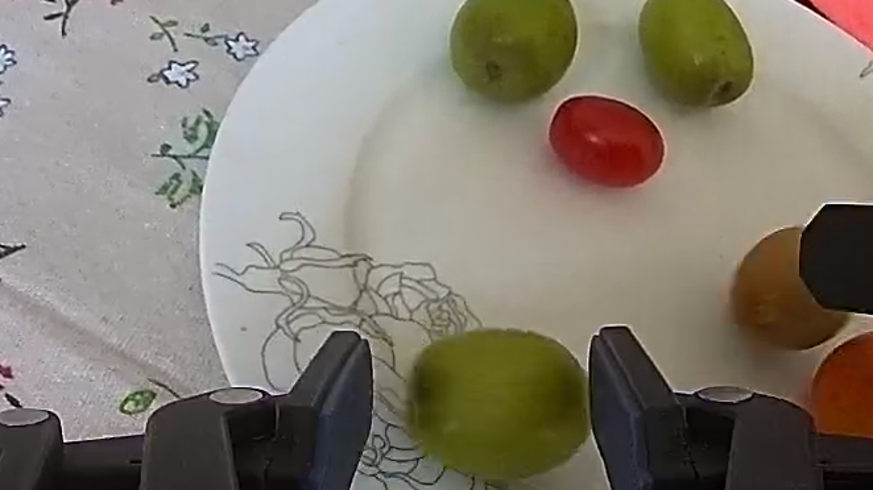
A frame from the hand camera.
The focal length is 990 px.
When the green fruit near 500,403 and the cherry tomato near 605,140 are compared by distance to the camera, the closer is the green fruit.
The white plate near 460,249 appears at a camera distance of 217 mm.
